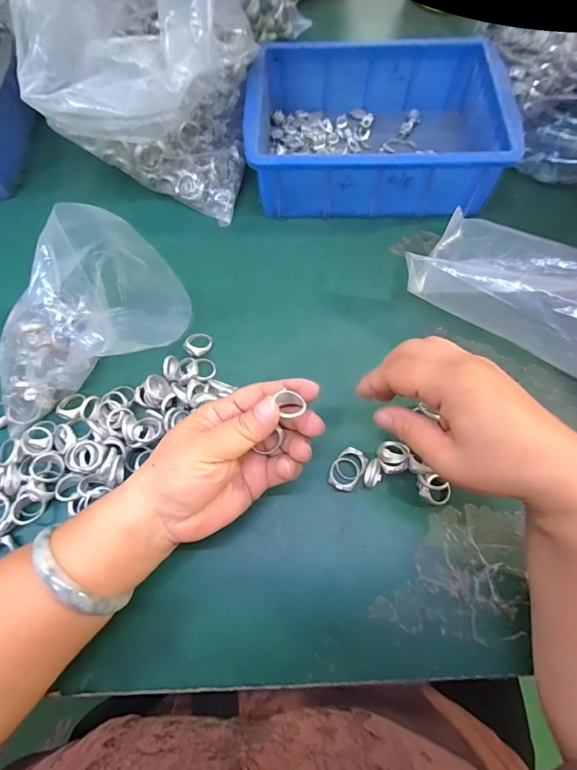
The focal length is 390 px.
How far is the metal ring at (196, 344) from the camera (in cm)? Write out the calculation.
Edge pixels: (183, 344), (213, 344)
True size: about 2.7 cm
Size in pixels = 213 - 183 = 30 px
Distance from the camera = focal length * true size / size in pixels = 390 * 2.7 / 30 = 35.1 cm
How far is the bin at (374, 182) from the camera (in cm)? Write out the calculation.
Edge pixels: (242, 133), (522, 125)
True size: about 28.9 cm
Size in pixels = sqrt((522 - 242)^2 + (133 - 125)^2) = 280 px
Distance from the camera = focal length * true size / size in pixels = 390 * 28.9 / 280 = 40.3 cm
